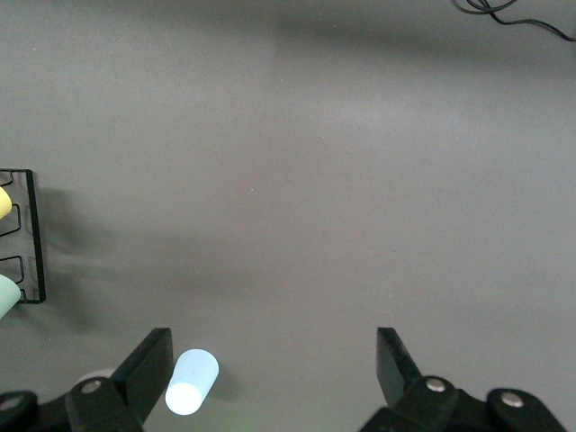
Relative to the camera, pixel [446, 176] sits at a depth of 55.6 cm.
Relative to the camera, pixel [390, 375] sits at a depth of 12.7 cm.
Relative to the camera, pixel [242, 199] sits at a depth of 56.5 cm.
